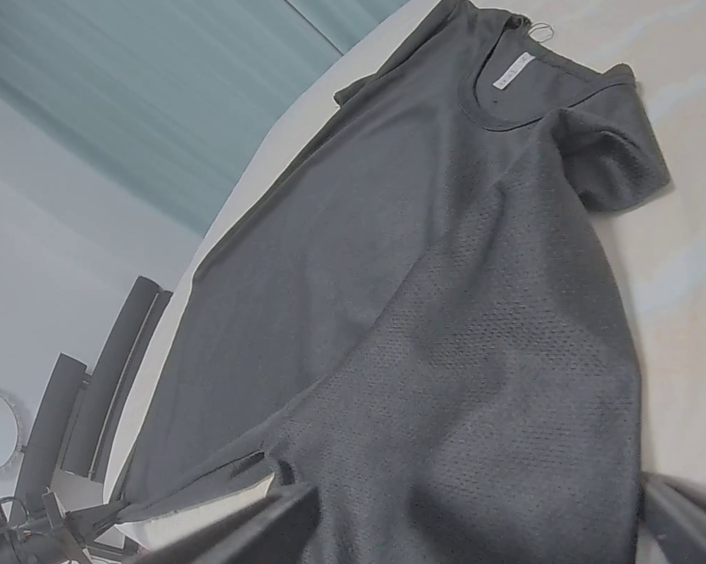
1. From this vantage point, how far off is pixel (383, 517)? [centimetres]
10.6 cm from the camera.
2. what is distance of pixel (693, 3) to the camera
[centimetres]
Its depth is about 11.6 cm.
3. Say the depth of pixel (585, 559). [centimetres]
The depth is 5.8 cm.
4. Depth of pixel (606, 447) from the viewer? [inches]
Roughly 2.7 in.
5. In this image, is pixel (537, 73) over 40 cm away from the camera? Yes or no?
no
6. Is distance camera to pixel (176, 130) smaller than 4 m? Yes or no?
yes
